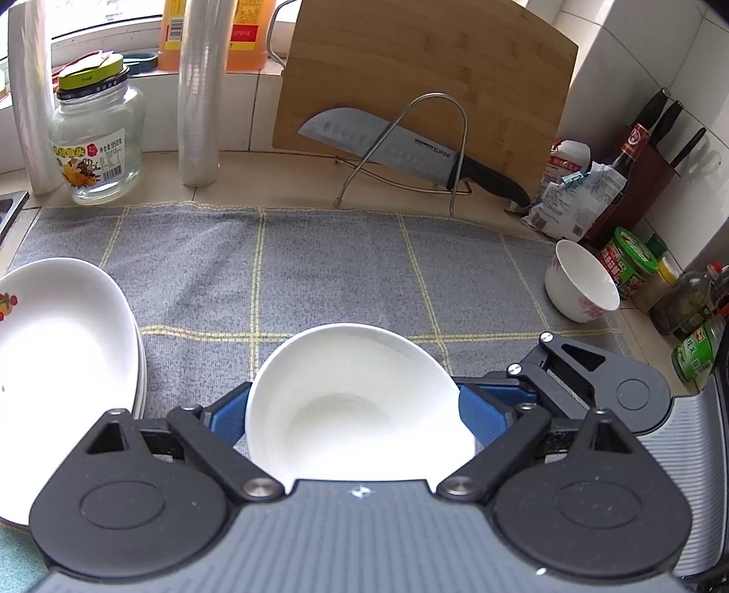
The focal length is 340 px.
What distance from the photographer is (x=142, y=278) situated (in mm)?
238

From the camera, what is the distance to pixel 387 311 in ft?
0.944

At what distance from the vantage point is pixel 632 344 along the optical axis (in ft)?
1.253

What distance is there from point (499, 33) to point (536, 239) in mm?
300

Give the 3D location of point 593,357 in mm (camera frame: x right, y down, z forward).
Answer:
(118, 26, 141)

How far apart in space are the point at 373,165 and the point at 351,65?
6.65 inches

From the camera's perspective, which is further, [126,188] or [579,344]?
[126,188]

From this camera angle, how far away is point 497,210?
46.8 centimetres

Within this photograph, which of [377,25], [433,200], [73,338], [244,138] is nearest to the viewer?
[73,338]

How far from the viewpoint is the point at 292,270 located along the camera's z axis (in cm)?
28.6

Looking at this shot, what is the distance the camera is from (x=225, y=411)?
105 mm

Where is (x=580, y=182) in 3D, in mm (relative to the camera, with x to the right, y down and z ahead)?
(322, -181, 397)

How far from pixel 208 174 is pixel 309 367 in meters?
0.281

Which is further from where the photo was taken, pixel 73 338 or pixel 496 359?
pixel 496 359

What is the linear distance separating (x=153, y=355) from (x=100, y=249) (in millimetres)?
134

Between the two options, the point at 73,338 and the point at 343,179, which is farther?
the point at 343,179

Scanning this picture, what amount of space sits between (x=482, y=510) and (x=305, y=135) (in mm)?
333

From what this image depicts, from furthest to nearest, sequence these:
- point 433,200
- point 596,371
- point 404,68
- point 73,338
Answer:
point 433,200
point 404,68
point 73,338
point 596,371

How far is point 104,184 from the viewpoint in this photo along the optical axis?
0.261m

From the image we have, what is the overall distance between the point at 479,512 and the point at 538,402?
0.381 feet

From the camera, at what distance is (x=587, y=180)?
1.292ft

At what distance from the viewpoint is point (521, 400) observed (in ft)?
0.505

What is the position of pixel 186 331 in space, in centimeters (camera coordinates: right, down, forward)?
(-12.5, 1.8, 22.2)
